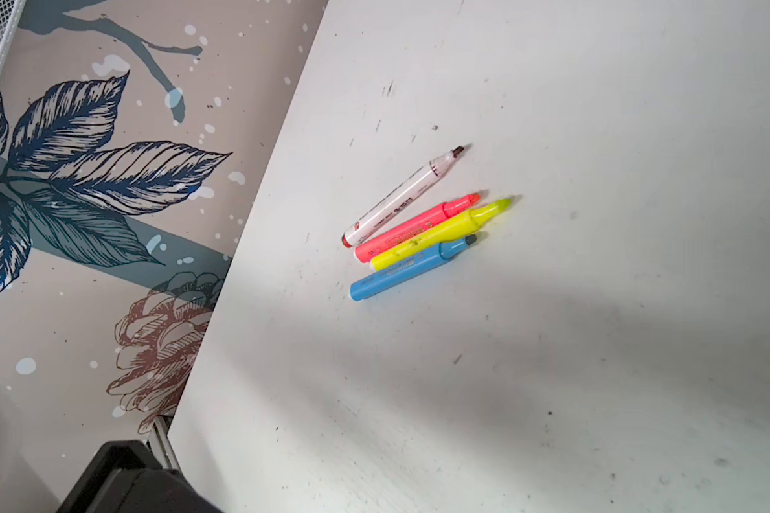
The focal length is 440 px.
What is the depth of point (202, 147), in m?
0.649
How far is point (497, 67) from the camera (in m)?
0.332
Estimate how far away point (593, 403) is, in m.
0.221
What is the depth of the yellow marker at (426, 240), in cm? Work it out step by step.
True size ≈ 11.3 cm
Opposite edges: (372, 265), (509, 204)
Size in the image = √((509 - 372)² + (265 - 204)²) = 150 px
Depth = focal length · true size / size in the image = 440 · 11.3 / 150 = 33.1 cm
